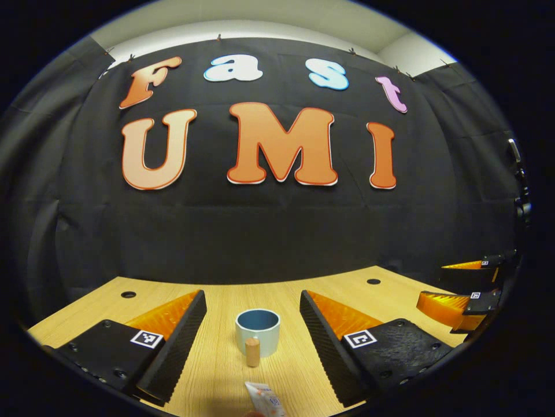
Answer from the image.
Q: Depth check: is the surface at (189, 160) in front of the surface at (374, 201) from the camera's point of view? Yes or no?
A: Yes.
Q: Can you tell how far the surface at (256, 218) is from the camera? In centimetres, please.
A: Approx. 57.4cm.
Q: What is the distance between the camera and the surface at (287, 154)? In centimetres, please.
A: Approx. 57.5cm.
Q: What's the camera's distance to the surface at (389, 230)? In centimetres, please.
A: Approx. 65.6cm.
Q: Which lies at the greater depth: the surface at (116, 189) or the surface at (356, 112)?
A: The surface at (356, 112).
